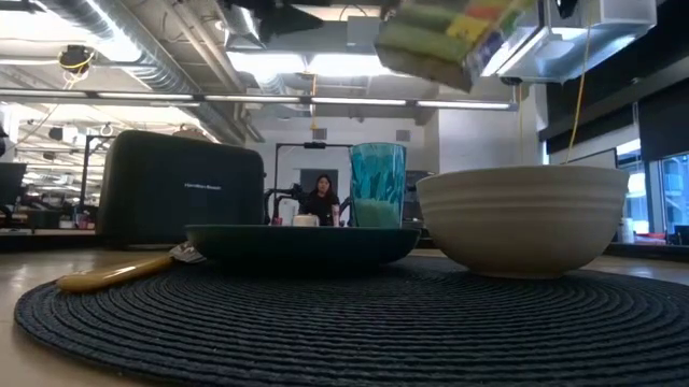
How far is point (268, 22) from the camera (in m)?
0.55
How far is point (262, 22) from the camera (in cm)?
56.5
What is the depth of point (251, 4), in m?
0.50
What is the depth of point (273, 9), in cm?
55.0
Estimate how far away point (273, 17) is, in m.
0.55
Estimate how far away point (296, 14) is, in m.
0.55
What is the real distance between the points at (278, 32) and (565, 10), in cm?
45.7
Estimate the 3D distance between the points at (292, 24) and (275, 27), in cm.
3.0
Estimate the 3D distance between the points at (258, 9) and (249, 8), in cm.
1.5
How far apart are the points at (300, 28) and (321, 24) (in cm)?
3.3
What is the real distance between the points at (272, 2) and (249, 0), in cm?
4.3
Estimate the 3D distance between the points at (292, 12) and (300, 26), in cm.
2.7
